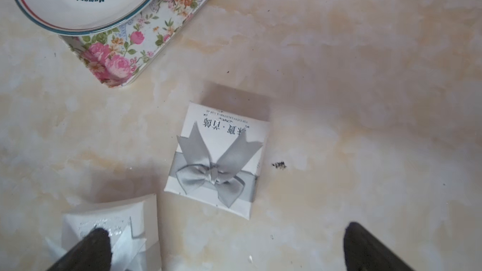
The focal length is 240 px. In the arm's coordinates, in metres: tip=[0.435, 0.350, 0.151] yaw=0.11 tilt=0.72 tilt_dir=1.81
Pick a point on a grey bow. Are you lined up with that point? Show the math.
Grey bow: at (201, 171)
Going straight down, the gripper lands at: (242, 205)
Offset right in the image ≈ -0.033 m
Offset up in the image ≈ 0.024 m
Image right, in the arm's axes = (cos(yaw), sin(yaw)) = (cos(0.11), sin(0.11)) = (0.994, 0.110)
Image up, in the arm's axes = (-sin(yaw), cos(yaw)) = (-0.110, 0.994)
Move = offset right × image right + offset up × image up = -0.033 × (0.994, 0.110) + 0.024 × (-0.110, 0.994) = (-0.035, 0.020) m
Target = tip + move = (0.435, 0.350) + (-0.035, 0.020) = (0.400, 0.370) m
Length of the move = √((-0.035)² + 0.020²) = 0.040 m
Lined up (within 0.02 m)? 0.040 ≥ 0.02, so no
